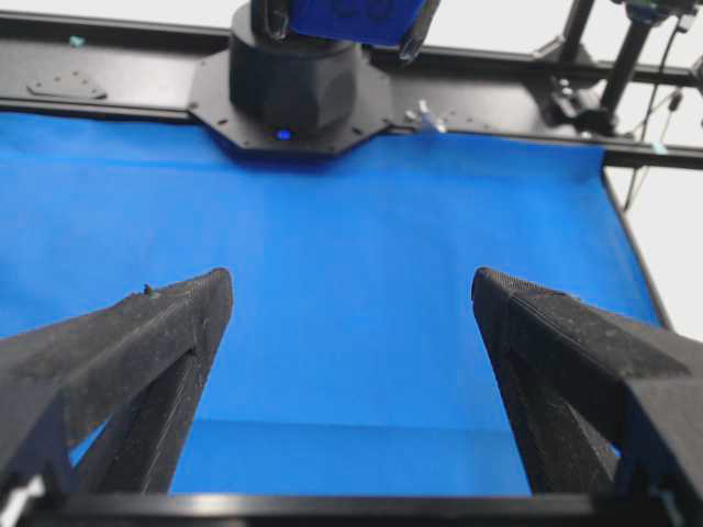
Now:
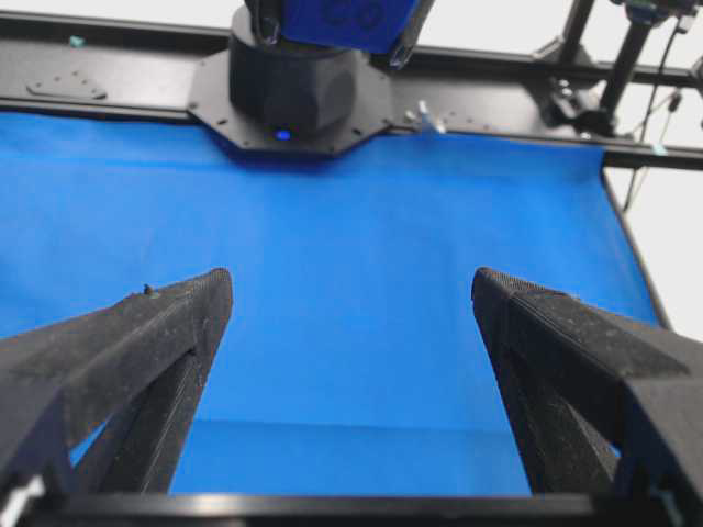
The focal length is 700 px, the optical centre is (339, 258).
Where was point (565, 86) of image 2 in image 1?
[565, 85]
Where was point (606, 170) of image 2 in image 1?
[607, 170]
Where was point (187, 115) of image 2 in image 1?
[187, 115]
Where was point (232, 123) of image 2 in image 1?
[232, 123]
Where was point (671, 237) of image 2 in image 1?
[672, 237]
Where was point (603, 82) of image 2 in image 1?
[603, 82]
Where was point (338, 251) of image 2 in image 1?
[338, 251]
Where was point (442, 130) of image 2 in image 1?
[442, 129]
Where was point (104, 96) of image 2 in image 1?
[105, 96]
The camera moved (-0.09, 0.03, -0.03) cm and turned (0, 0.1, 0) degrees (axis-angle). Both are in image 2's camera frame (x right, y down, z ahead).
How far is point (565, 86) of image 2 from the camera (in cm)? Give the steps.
In image 1: (565, 85)
Lens distortion: small
Without the rotation = (565, 85) rotated by (0, -0.1, 0) degrees = (564, 85)
Disparity in x = 564 - 565 = -1 px, too small to triangulate
Depth by eye ≈ 80.9 cm
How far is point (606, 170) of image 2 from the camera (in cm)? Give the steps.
In image 1: (607, 170)
Lens distortion: small
Without the rotation = (607, 170) rotated by (0, -0.1, 0) degrees = (606, 170)
Disparity in x = 606 - 606 = 0 px, too small to triangulate
Depth by eye ≈ 70.2 cm
